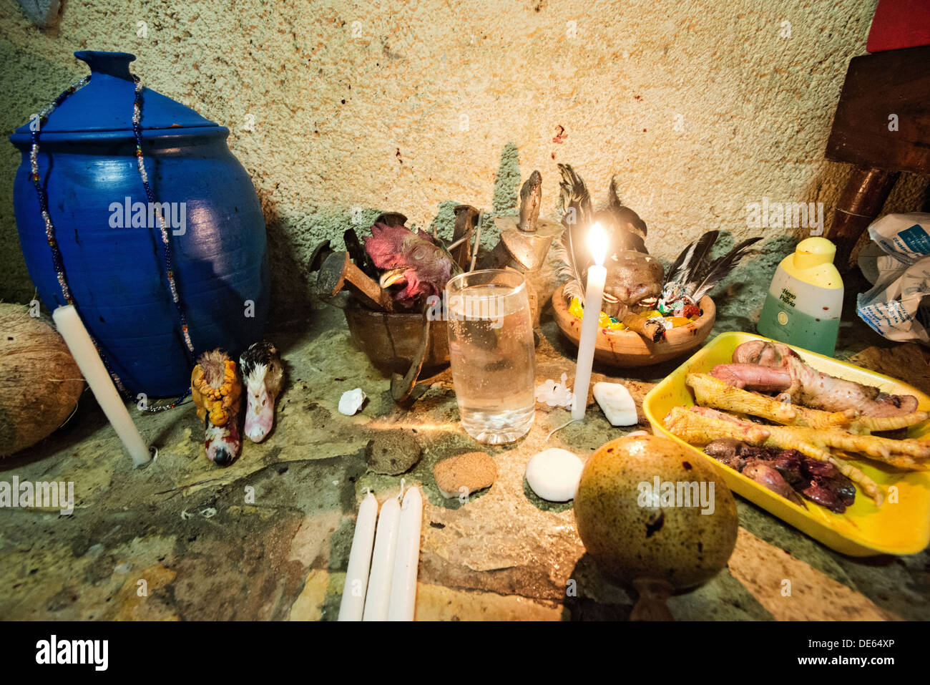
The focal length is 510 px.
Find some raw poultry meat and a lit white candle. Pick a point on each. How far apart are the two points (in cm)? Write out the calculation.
Raw poultry meat: pixel (805, 383), depth: about 46.0 cm
Lit white candle: pixel (591, 318), depth: about 45.2 cm
Offset in the image plane: about 20.3 cm
Depth offset = 46.0 - 45.2 = 0.8 cm
Distance = sqrt(offset in the image plane^2 + depth offset^2) = sqrt(20.3^2 + 0.8^2) = 20.3 cm
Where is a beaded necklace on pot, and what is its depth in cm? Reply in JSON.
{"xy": [160, 223], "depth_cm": 51.0}
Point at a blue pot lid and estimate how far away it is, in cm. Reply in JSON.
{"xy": [114, 102], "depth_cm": 49.8}
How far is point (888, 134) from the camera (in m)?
0.538
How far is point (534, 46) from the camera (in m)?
0.596
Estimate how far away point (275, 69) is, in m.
0.612
